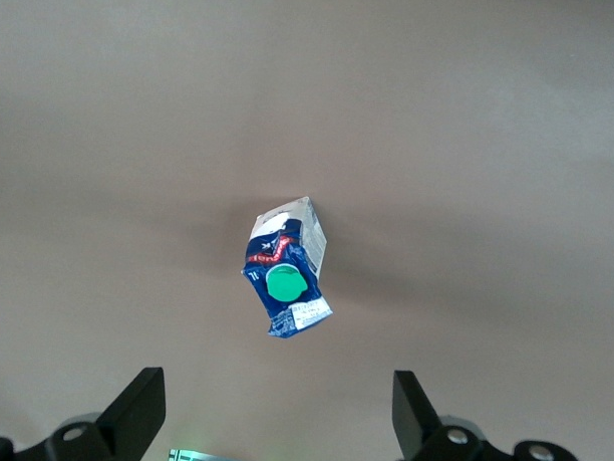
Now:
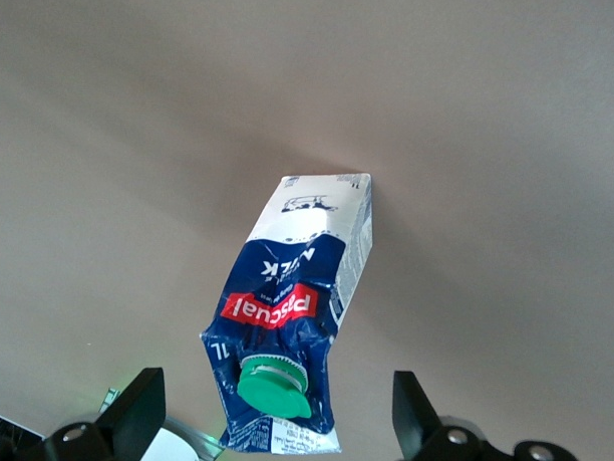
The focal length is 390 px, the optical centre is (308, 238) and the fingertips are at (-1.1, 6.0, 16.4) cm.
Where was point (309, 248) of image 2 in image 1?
[282, 227]
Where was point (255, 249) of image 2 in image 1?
[255, 241]
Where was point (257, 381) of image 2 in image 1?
[276, 276]
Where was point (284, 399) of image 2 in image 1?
[291, 281]
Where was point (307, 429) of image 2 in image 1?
[310, 301]
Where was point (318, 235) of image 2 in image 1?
[285, 221]
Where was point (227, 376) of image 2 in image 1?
[261, 288]
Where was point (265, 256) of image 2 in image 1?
[261, 242]
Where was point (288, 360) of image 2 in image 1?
[287, 264]
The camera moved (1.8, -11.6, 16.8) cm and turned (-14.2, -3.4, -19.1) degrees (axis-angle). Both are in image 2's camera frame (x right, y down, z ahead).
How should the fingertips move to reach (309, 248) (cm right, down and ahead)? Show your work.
Same point in image 1: (282, 227)
Lens distortion: small
Without the rotation = (282, 227) rotated by (14.2, 3.4, 19.1) degrees = (326, 125)
Disparity in y = 125 − 248 = -123 px
Pixels from centre = 125 − 238 = -113 px
Depth = (focal length × move down − pixels from centre × move ahead) ÷ disparity = (390 × (-11.6) − (-113) × 16.8) ÷ (-123) = (-4524 − (-1898.4)) ÷ (-123) = -2625.6 ÷ (-123) = 21.3 cm
Right of the camera = (x − centre x) × depth ÷ focal length = (309 − 308) × 21.3 ÷ 390 = 0.1 cm
Down from the camera = (y − centre y) × depth ÷ focal length = (248 − 238) × 21.3 ÷ 390 = 0.5 cm
From the fingertips = (right, down, depth) − fingertips = (0.1, 0.5, 21.3) − (-1.1, 6.0, 16.4) = (1.2, -5.5, 4.9) cm
Would the fingertips close on that exact spot? no
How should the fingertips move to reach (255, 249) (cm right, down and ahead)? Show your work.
Same point in image 1: (255, 241)
Lens distortion: small
Without the rotation = (255, 241) rotated by (14.2, 3.4, 19.1) degrees = (295, 130)
Disparity in y = 130 − 249 = -119 px
Pixels from centre = 130 − 238 = -108 px
Depth = (focal length × move down − pixels from centre × move ahead) ÷ disparity = (390 × (-11.6) − (-108) × 16.8) ÷ (-119) = (-4524 − (-1814.4)) ÷ (-119) = -2709.6 ÷ (-119) = 22.8 cm
Right of the camera = (x − centre x) × depth ÷ focal length = (255 − 308) × 22.8 ÷ 390 = -3.1 cm
Down from the camera = (y − centre y) × depth ÷ focal length = (249 − 238) × 22.8 ÷ 390 = 0.6 cm
From the fingertips = (right, down, depth) − fingertips = (-3.1, 0.6, 22.8) − (-1.1, 6.0, 16.4) = (-2.0, -5.4, 6.4) cm
Would the fingertips close on that exact spot? no
